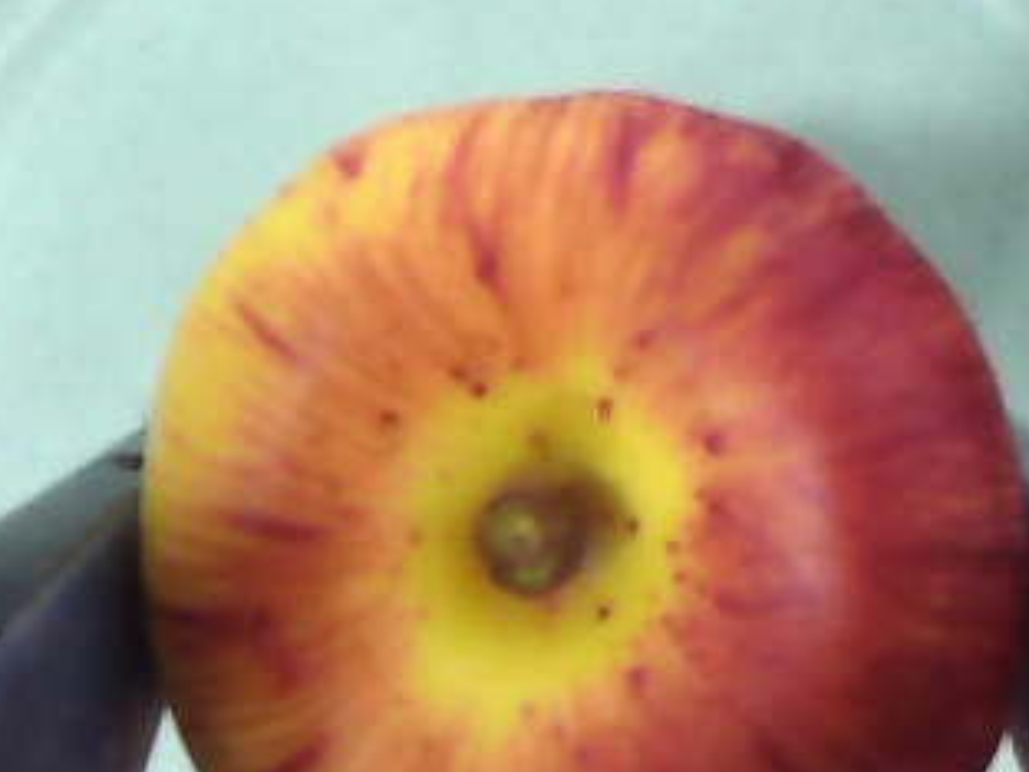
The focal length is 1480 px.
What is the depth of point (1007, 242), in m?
0.164
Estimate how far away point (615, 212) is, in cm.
10.1
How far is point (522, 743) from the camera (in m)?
0.095
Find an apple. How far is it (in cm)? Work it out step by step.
Location: (585, 483)
Edge pixels: (147, 535), (1027, 517)
Span in pixels = sqrt((1027 - 147)**2 + (535 - 517)**2) = 880 px
True span ~ 6.1 cm
Distance = focal length * true span / span in pixels = 1480 * 6.1 / 880 = 10.3 cm
